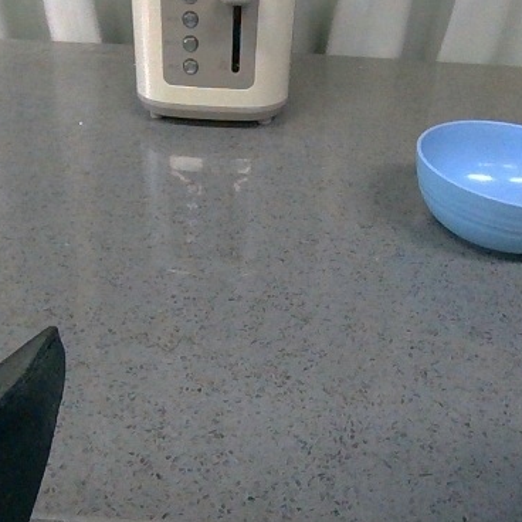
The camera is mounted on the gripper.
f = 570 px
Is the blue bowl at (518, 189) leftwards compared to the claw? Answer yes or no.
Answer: No
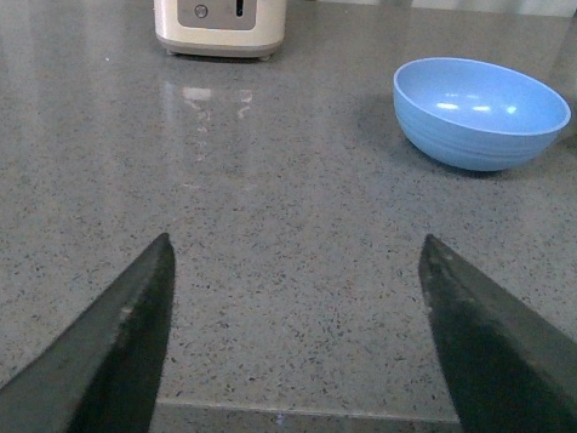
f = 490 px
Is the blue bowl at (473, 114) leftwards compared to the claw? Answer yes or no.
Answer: No
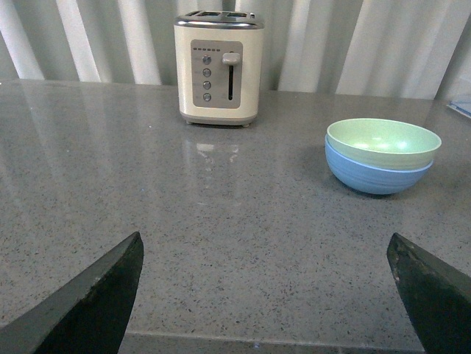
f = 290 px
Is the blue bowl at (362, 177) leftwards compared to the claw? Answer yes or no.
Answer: No
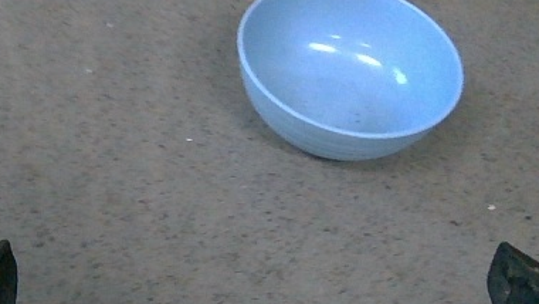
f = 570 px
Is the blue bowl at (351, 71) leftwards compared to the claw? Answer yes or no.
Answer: No
